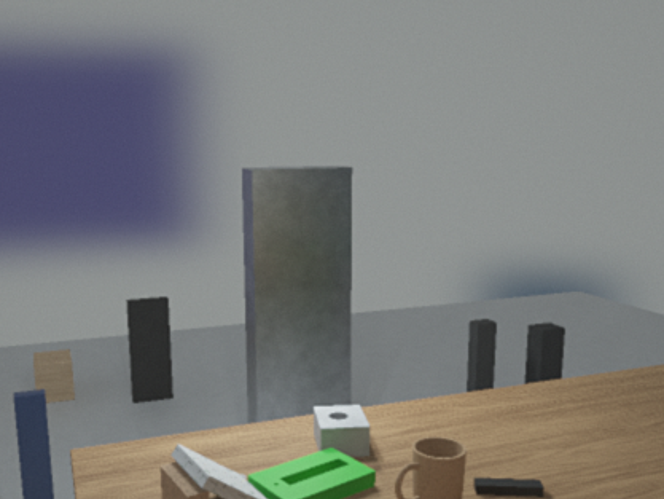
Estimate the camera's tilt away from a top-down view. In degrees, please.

81

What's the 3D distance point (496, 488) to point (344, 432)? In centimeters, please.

26.9

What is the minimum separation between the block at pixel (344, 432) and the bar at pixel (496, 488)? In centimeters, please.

19.3

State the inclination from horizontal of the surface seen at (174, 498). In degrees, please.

89

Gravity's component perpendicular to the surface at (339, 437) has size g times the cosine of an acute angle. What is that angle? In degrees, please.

90

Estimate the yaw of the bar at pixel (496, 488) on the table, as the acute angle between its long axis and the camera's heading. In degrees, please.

87

